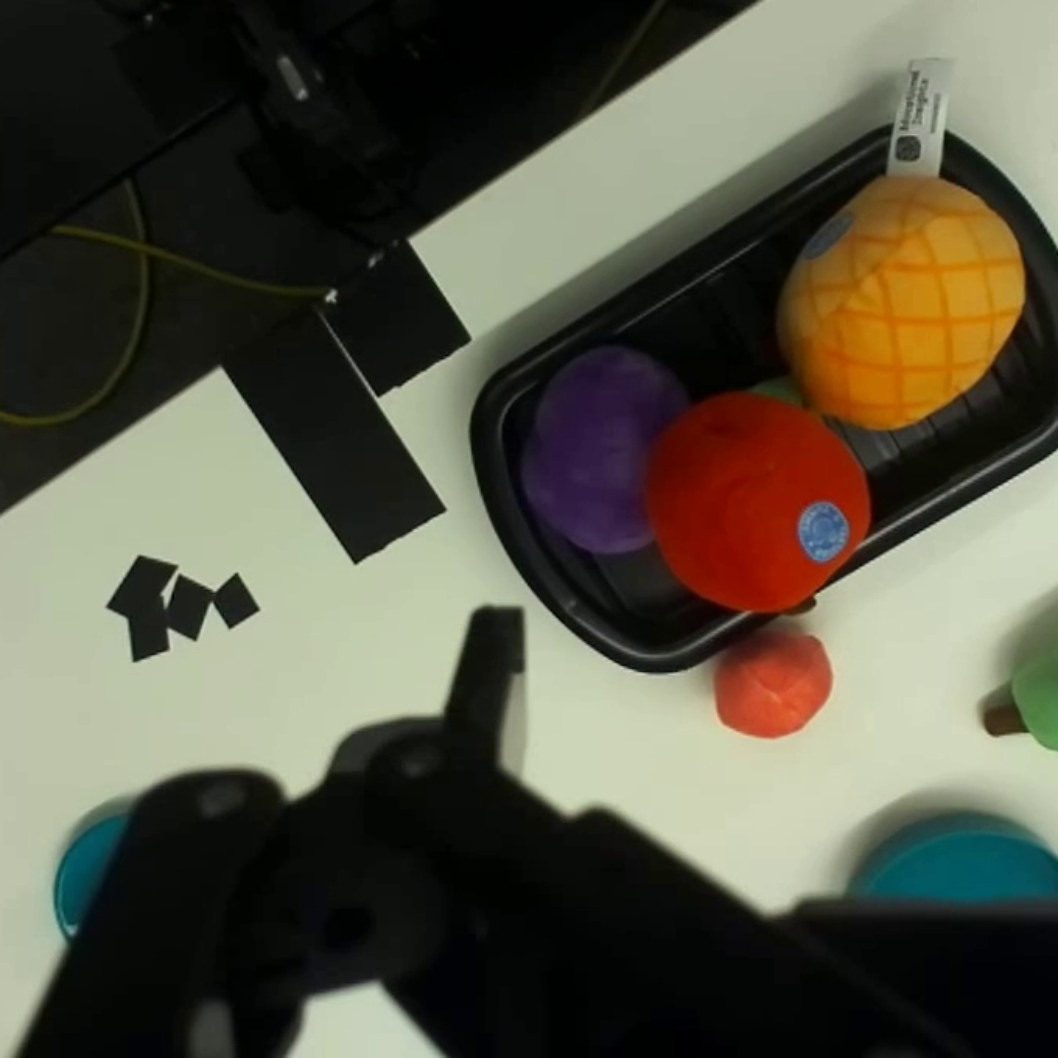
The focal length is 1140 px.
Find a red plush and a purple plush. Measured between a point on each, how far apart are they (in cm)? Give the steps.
Red plush: pixel (756, 487), depth ≈ 39.3 cm
Purple plush: pixel (610, 402), depth ≈ 44.4 cm
Gap in the image plane ≈ 6.1 cm
Depth gap = 44.4 - 39.3 = 5.1 cm
Distance = sqrt(gap in the image plane^2 + depth gap^2) = sqrt(6.1^2 + 5.1^2) = 8.0 cm
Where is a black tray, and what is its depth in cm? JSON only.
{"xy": [694, 313], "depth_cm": 47.8}
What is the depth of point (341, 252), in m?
1.274
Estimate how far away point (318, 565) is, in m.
0.519
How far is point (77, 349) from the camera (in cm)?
130.0
